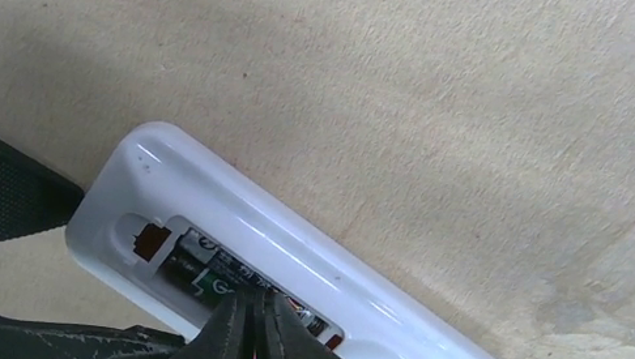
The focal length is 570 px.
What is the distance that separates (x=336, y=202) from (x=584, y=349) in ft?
0.284

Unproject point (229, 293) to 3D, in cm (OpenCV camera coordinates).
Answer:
(-2.2, 2.8, 13.8)

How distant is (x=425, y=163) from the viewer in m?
0.157

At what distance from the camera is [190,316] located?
154 mm

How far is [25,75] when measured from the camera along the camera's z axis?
0.153m

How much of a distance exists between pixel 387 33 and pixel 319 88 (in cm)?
2.2

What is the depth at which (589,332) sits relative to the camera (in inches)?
6.77

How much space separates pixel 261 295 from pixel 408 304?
43 millimetres

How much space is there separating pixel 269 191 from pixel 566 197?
8.0 cm

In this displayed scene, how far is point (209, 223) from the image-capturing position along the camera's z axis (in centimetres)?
14.3

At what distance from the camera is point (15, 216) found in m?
0.146

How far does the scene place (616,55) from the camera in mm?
147

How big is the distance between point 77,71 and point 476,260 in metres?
0.124

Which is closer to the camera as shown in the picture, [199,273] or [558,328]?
[199,273]

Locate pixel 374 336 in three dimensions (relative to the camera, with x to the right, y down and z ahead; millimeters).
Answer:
(15, 42, 152)

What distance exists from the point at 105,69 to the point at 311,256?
76 millimetres

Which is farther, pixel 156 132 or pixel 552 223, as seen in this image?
pixel 552 223

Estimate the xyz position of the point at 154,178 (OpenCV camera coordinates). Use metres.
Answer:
(-0.041, 0.000, 0.140)

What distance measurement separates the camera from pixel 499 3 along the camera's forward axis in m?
0.143

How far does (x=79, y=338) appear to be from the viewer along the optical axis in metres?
0.095

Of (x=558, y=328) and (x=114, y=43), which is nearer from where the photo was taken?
(x=114, y=43)
